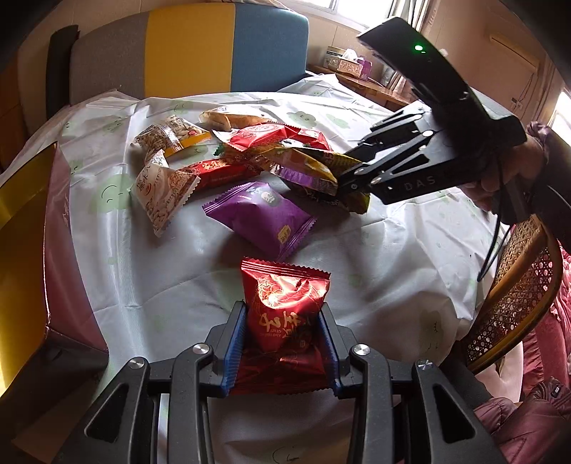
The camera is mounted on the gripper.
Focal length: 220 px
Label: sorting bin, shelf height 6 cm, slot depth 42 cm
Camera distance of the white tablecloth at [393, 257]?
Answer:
0.17 m
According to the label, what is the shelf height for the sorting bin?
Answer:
6 cm
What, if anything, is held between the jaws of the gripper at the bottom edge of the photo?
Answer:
A shiny red packet
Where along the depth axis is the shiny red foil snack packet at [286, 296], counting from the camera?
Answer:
0.11 m
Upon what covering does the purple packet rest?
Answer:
A white tablecloth
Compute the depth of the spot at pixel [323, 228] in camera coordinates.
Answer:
0.18 m
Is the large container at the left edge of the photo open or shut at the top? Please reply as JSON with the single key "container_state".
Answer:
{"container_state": "open"}
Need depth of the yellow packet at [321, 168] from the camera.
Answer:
0.16 m
